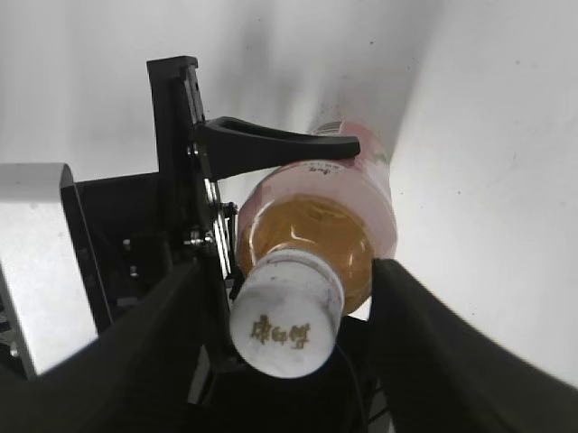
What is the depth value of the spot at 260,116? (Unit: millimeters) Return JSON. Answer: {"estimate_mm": 330}
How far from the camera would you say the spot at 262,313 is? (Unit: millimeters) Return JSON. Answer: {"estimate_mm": 112}
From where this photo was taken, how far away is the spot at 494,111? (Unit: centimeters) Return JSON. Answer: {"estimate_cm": 29.2}
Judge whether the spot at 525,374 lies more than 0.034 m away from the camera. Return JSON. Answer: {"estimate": true}
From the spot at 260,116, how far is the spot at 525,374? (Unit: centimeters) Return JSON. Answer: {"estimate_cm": 28.2}
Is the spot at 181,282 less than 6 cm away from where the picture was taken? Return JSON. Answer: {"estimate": false}
